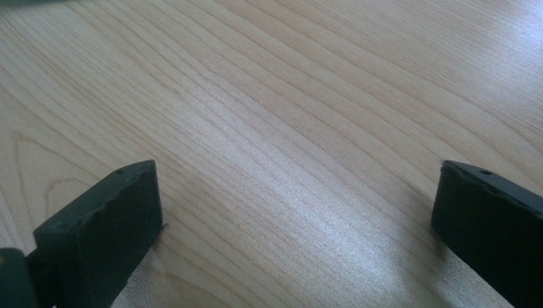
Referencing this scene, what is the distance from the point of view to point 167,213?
0.324ft

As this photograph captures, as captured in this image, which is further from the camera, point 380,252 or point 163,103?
point 163,103

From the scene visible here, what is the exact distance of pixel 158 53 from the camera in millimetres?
132

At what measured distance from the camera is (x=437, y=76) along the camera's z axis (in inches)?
4.91

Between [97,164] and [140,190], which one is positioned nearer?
[140,190]

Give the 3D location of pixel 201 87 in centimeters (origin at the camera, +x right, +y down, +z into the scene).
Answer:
(-3.0, -2.9, 12.2)

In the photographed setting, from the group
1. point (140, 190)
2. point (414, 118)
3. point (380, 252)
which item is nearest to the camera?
point (140, 190)

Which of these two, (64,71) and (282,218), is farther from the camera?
(64,71)

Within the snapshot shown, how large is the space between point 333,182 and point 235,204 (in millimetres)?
37

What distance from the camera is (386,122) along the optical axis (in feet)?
0.374

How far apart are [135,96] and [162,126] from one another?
0.021 metres

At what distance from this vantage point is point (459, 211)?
0.075m

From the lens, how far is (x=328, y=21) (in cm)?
14.1

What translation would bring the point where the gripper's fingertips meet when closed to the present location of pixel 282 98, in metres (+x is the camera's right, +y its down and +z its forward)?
(-0.004, -0.030, 0.007)

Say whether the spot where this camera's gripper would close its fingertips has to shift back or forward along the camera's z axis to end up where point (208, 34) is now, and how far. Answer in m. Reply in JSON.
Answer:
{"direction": "forward", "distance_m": 0.025}

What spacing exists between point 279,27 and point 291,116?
5.3cm

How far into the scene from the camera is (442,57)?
13.0cm

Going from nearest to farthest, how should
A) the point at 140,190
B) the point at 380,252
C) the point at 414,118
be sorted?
the point at 140,190
the point at 380,252
the point at 414,118

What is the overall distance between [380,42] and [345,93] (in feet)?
0.120

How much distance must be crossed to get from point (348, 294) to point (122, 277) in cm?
6.5

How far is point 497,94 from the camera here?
0.395 feet

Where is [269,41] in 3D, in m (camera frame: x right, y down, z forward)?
(-0.001, -0.054, 0.134)

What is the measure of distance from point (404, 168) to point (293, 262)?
0.178 feet

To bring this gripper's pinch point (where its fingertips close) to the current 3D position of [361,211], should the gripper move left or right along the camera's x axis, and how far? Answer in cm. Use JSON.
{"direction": "right", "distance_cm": 2.3}

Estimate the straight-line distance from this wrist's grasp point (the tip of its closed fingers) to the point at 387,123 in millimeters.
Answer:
43

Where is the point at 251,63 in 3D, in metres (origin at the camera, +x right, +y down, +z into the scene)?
(-0.009, -0.042, 0.128)

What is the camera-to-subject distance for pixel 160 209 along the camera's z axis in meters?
0.090
